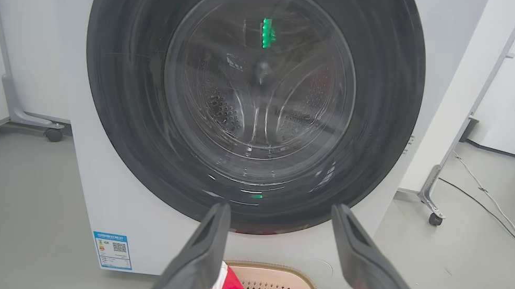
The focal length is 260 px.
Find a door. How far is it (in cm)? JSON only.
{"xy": [255, 101], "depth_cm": 40.1}
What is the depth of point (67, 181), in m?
0.744
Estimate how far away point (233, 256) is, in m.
0.521
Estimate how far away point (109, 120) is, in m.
0.332
